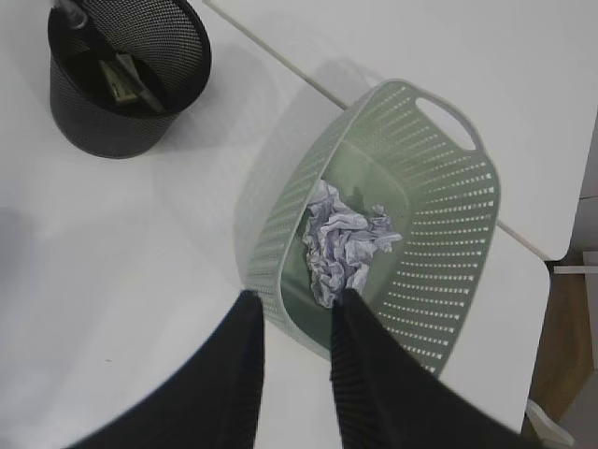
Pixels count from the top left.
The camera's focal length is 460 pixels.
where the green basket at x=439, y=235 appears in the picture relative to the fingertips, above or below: Above.
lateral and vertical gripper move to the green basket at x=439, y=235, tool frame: Right by 13.3cm, then down by 12.1cm.
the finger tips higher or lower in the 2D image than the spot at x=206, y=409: Higher.
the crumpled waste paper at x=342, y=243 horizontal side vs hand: Right.
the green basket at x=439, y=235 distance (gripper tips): 31.8cm.
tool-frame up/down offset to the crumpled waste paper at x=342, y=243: Down by 10.3cm.
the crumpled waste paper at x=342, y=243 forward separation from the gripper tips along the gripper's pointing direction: 21.7cm.
